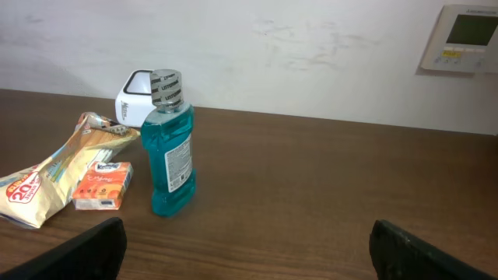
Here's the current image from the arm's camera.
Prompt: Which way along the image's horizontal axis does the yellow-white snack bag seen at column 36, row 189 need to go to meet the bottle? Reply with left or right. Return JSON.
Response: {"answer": "right"}

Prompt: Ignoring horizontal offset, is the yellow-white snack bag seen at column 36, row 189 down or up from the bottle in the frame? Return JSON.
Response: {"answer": "down"}

